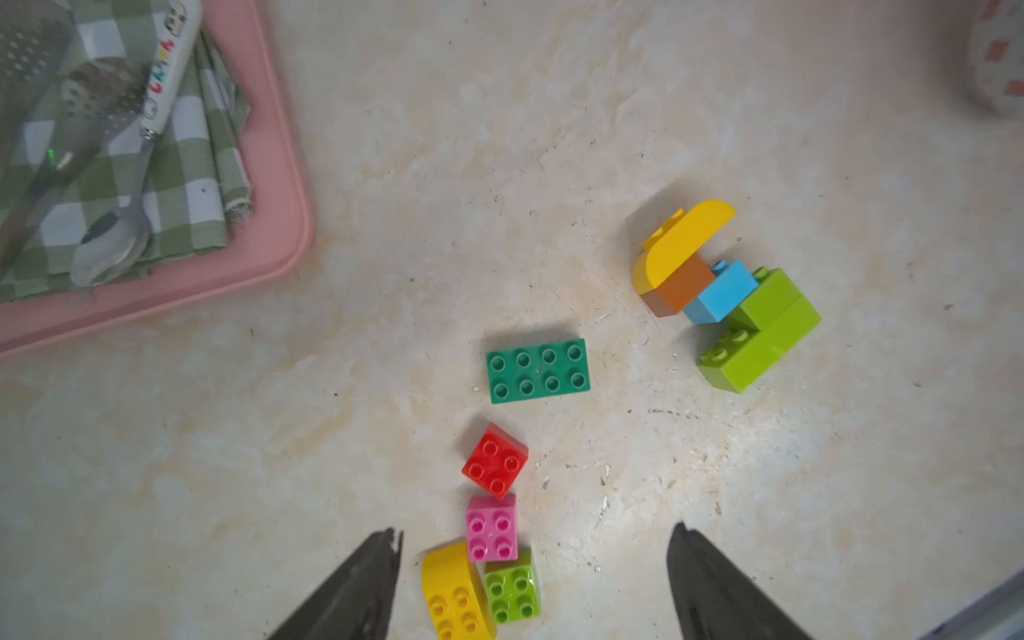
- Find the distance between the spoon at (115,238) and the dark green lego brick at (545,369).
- Around 27.4 cm.
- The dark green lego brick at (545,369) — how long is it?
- Around 6.2 cm.
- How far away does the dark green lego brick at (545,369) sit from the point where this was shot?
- Around 22.3 cm.
